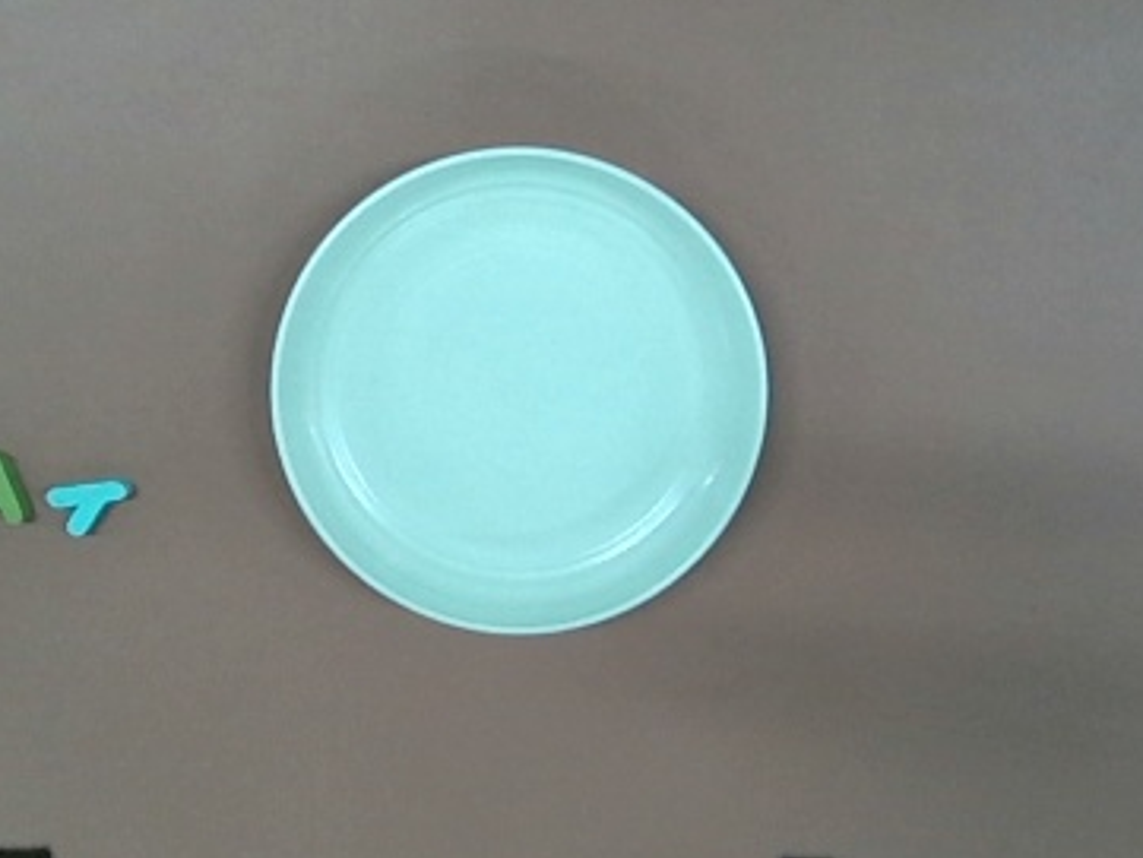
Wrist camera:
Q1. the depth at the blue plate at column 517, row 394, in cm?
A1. 50.9

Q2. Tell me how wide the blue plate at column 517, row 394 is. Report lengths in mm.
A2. 196

